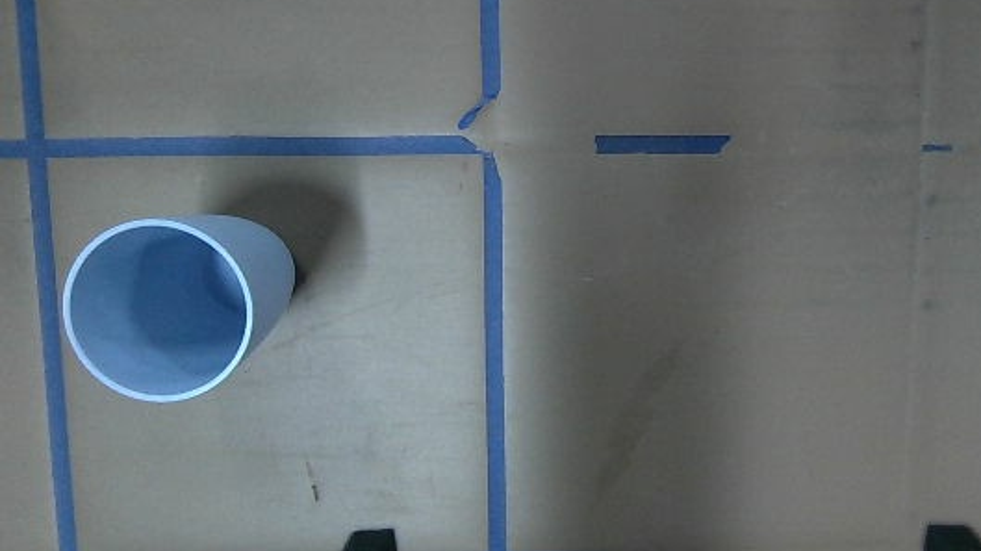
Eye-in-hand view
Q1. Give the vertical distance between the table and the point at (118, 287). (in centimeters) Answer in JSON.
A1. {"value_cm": 7.1}

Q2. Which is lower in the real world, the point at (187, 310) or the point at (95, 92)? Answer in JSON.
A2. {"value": "point at (95, 92)"}

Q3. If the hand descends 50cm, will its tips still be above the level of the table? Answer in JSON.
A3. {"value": false}

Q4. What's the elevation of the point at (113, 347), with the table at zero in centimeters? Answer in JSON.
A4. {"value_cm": 8.5}

